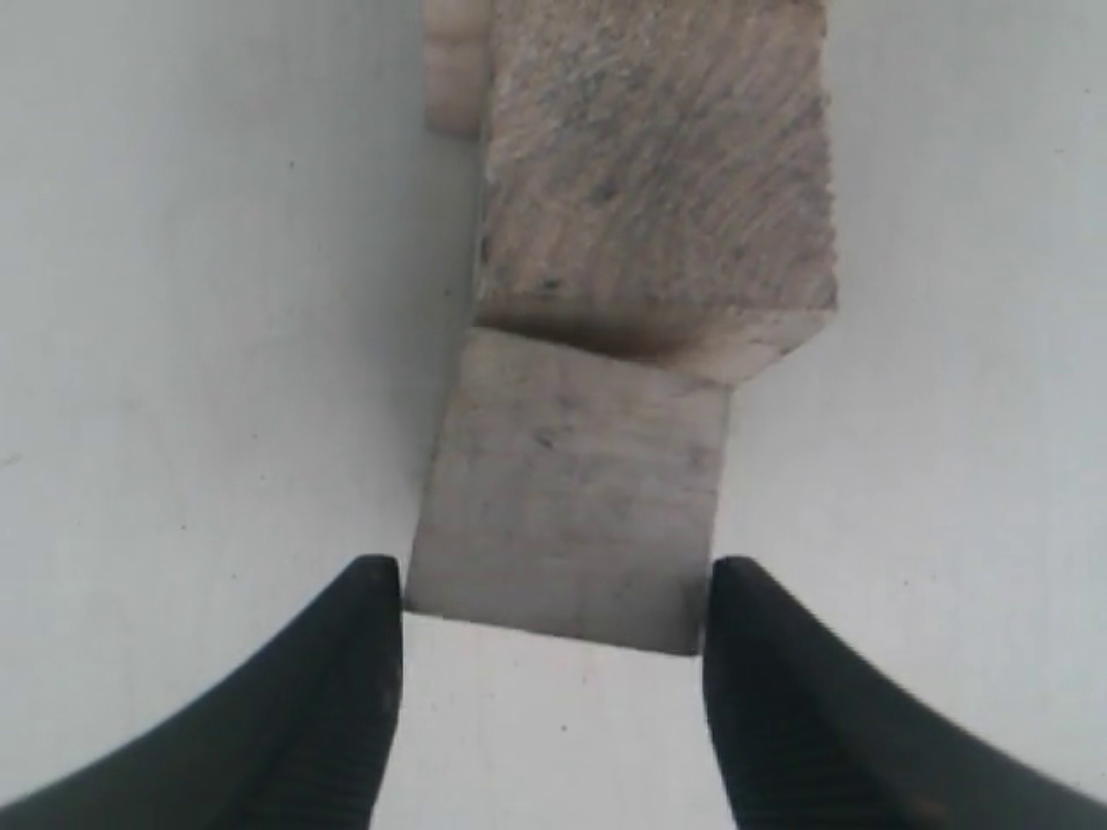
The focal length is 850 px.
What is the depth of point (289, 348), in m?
0.155
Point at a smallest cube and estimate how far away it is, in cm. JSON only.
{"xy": [571, 521], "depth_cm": 11.0}
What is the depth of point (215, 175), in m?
0.161
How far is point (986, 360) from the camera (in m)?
0.174
